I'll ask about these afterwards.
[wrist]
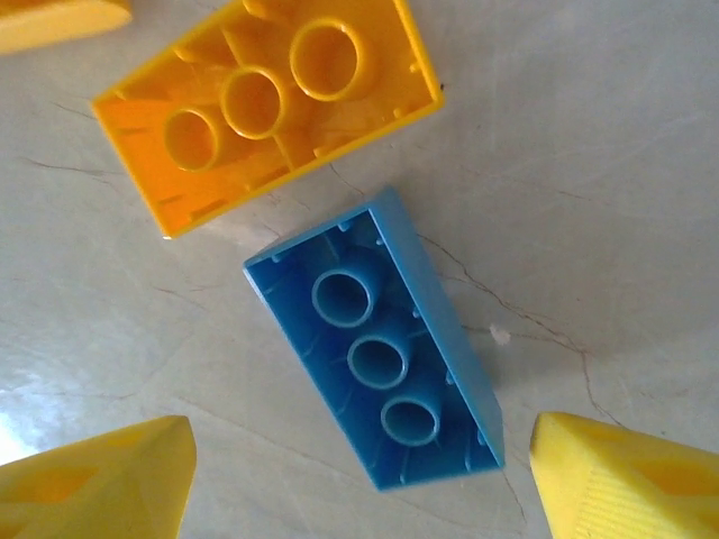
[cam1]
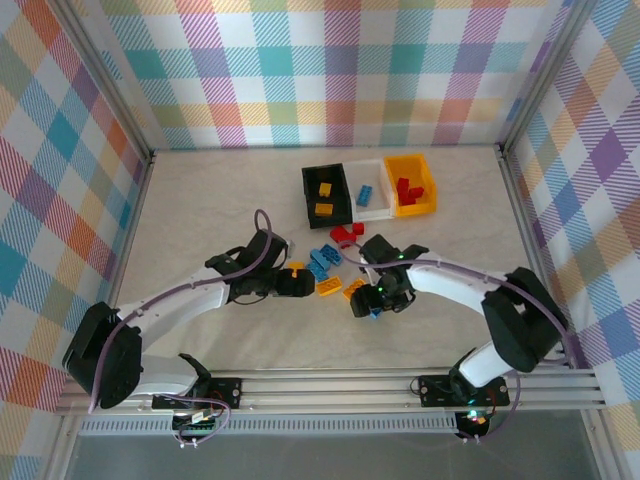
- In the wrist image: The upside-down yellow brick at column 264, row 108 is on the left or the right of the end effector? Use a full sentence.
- The upside-down yellow brick at column 264, row 108 lies to the gripper's left.
